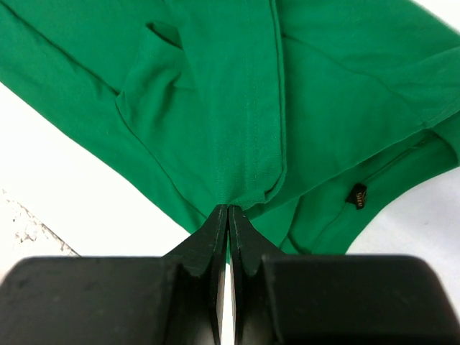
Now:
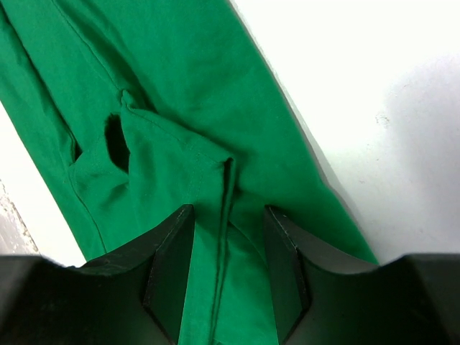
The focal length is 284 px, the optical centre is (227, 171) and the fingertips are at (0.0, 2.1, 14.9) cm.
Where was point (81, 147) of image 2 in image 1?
[118, 87]
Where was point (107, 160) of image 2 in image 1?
[159, 42]
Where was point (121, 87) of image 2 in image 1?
out of view
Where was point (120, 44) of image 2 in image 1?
out of view
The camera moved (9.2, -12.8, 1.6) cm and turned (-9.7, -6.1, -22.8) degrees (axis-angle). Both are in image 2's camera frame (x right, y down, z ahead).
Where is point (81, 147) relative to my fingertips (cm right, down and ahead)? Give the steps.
Same point in image 1: (118, 87)
Lens distortion: small
With the camera's turn undone = (118, 87) rotated by (9.7, 6.1, 22.8) degrees = (196, 3)
Shift in y = 3 - 147 = -144 px
Pixels from centre = 3 - 171 = -168 px
Depth = (focal length * move down - pixels from centre * move ahead) / shift = (284 * (-12.8) - (-168) * 1.6) / (-144) = (-3635.2 - (-268.8)) / (-144) = -3366.4 / (-144) = 23.4 cm
Right of the camera = (x - centre x) * depth / focal length = (81 - 227) * 23.4 / 284 = -12.0 cm
Down from the camera = (y - centre y) * depth / focal length = (147 - 171) * 23.4 / 284 = -2.0 cm
Offset = (right, down, depth) - fingertips = (-12.0, -2.0, 23.4) - (0.0, 2.1, 14.9) = (-12.0, -4.1, 8.5) cm
Between the fingers? no
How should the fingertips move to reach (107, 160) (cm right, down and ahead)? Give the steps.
Same point in image 1: (159, 42)
Lens distortion: small
With the camera's turn undone = (159, 42) rotated by (9.7, 6.1, 22.8) degrees = (254, -31)
Shift in y = -31 - 160 = -191 px
Pixels from centre = -31 - 171 = -202 px
Depth = (focal length * move down - pixels from centre * move ahead) / shift = (284 * (-12.8) - (-202) * 1.6) / (-191) = (-3635.2 - (-323.2)) / (-191) = -3312 / (-191) = 17.3 cm
Right of the camera = (x - centre x) * depth / focal length = (107 - 227) * 17.3 / 284 = -7.3 cm
Down from the camera = (y - centre y) * depth / focal length = (160 - 171) * 17.3 / 284 = -0.7 cm
Offset = (right, down, depth) - fingertips = (-7.3, -0.7, 17.3) - (0.0, 2.1, 14.9) = (-7.3, -2.8, 2.4) cm
Between the fingers? no
